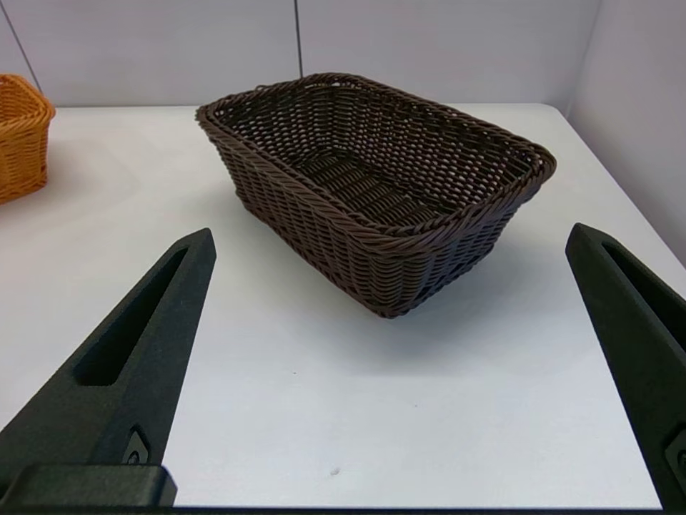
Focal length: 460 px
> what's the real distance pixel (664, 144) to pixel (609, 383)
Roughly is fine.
29 centimetres.
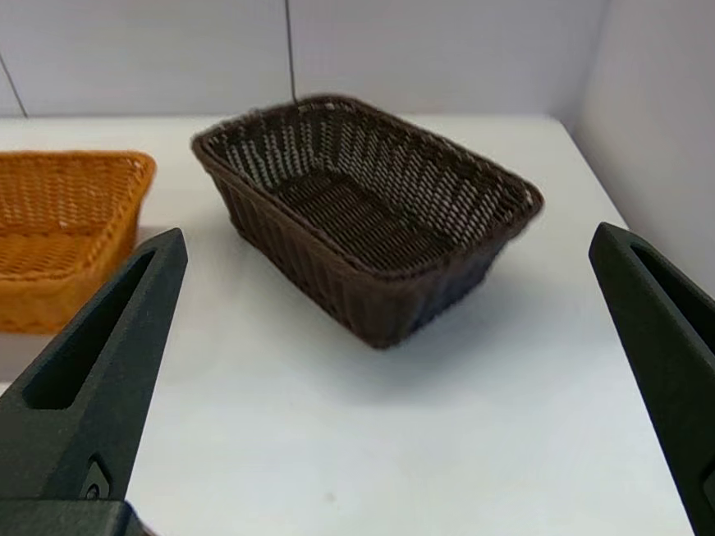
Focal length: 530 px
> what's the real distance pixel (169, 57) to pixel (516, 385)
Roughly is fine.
59 centimetres.
